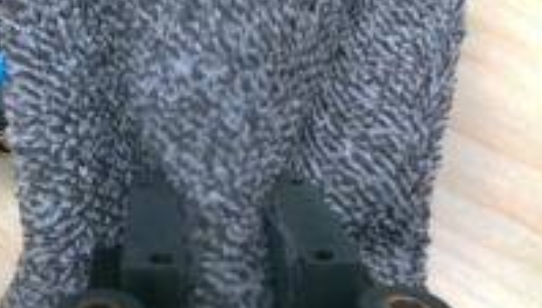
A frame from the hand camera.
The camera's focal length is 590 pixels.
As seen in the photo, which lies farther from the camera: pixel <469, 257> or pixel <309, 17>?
pixel <469, 257>
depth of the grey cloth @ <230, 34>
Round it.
about 4 inches
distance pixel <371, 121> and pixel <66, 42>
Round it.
about 2 inches
